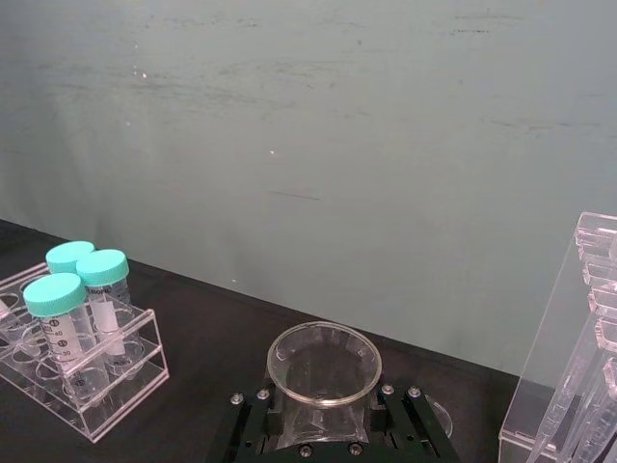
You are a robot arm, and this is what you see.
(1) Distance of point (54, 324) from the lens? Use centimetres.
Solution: The distance from the camera to point (54, 324) is 25.1 centimetres.
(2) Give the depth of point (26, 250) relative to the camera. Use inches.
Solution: The camera sees point (26, 250) at a depth of 21.0 inches.
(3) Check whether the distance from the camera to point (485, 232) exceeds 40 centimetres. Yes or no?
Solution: Yes
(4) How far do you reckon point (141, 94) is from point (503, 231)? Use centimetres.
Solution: In the real scene, point (141, 94) and point (503, 231) are separated by 80.3 centimetres, point to point.
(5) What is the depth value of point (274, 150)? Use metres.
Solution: From the lens, point (274, 150) is about 0.770 metres away.
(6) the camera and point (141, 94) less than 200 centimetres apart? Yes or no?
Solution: Yes
